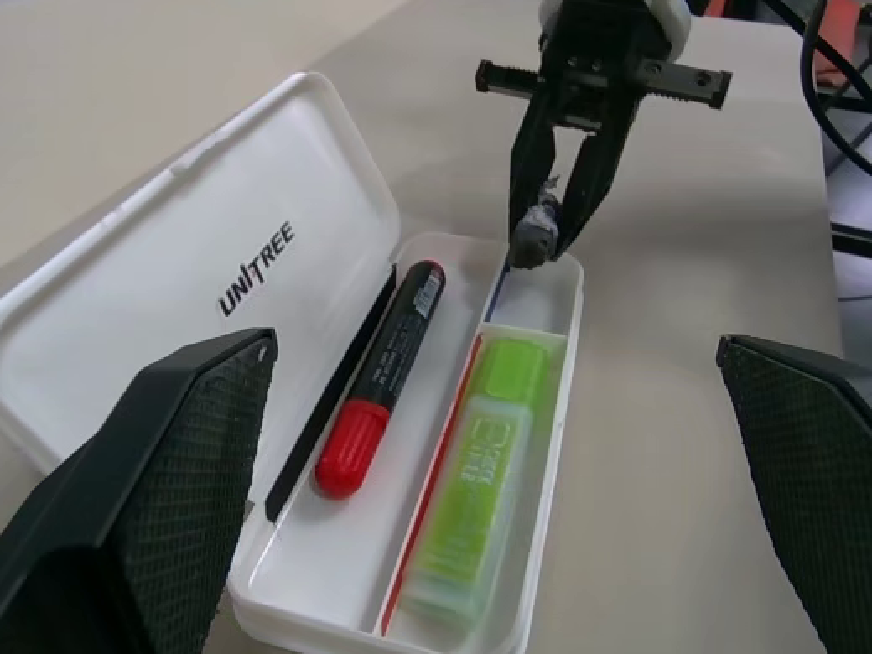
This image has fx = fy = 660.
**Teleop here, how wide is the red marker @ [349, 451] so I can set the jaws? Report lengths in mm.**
about 18 millimetres

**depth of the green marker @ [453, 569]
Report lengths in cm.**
about 21.5 centimetres

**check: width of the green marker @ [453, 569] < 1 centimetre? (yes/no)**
no

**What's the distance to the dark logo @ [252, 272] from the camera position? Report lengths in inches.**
about 9.2 inches

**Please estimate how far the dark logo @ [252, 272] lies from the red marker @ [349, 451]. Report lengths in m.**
about 0.073 metres

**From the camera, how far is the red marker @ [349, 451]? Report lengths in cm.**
about 23.9 centimetres

